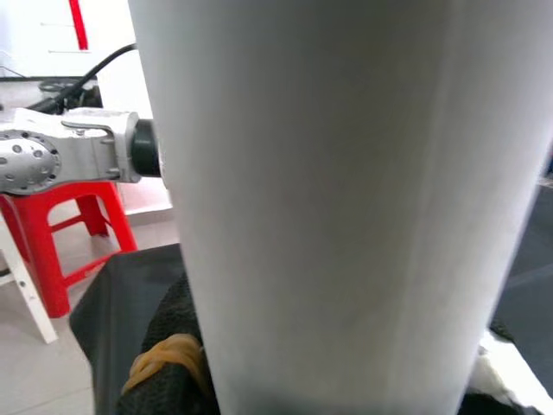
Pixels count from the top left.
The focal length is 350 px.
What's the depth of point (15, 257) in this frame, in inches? 36.2 inches, roughly.
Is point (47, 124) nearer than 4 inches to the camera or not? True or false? False.
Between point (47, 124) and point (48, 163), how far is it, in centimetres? Roughly 2.7 centimetres.
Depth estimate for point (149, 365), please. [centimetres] Around 6.0 centimetres.
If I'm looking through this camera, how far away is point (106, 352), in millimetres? That's 253 millimetres.
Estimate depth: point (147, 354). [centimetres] Close to 6.2 centimetres.
